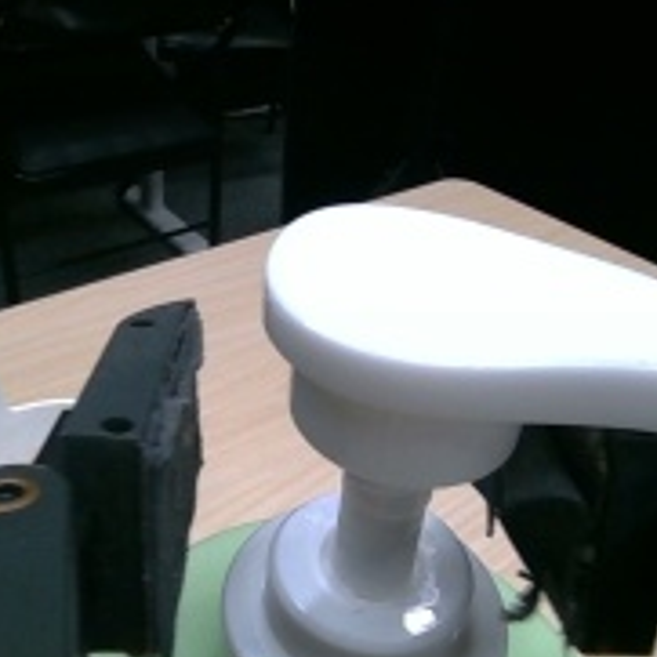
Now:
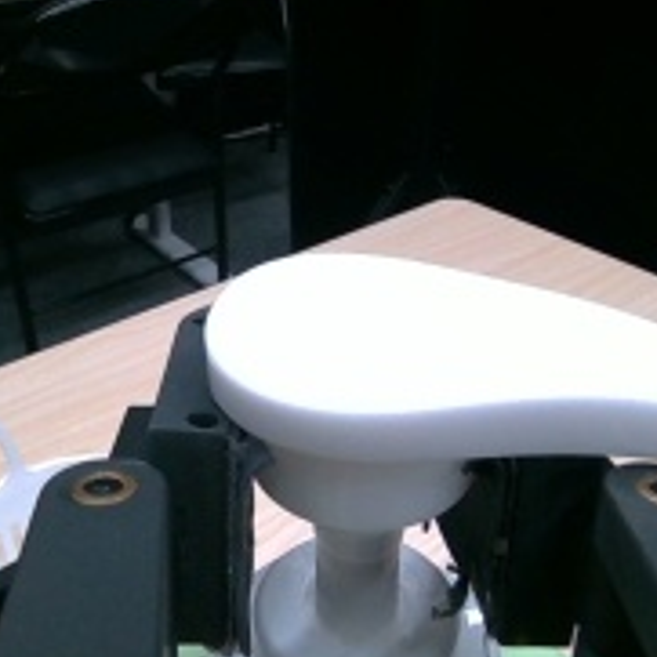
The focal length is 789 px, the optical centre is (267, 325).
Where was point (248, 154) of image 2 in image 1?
[245, 134]
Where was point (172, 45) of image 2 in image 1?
[177, 10]
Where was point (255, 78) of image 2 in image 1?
[258, 56]
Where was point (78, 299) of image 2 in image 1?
[64, 266]
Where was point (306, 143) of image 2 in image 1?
[307, 121]
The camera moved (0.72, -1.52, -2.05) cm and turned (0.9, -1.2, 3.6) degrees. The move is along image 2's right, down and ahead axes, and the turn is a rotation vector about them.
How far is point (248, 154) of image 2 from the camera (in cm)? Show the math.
In image 1: (245, 134)
Lens distortion: small
Corrected for the turn = (245, 134) rotated by (-0.9, 1.2, -3.6) degrees = (250, 148)
Disparity in y = 148 - 154 = -6 px, too small to triangulate
Depth ≈ 253.9 cm
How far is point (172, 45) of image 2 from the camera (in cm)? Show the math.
In image 1: (177, 10)
Lens distortion: small
Corrected for the turn = (177, 10) rotated by (-0.9, 1.2, -3.6) degrees = (175, 31)
Disparity in y = 31 - 45 = -14 px
Pixels from centre = 31 - 325 = -294 px
Depth = (focal length * move down - pixels from centre * move ahead) / disparity = (789 * (-1.52) - (-294) * (-2.05)) / (-14) = (-1199.28 - 602.7) / (-14) = -1801.98 / (-14) = 128.7 cm
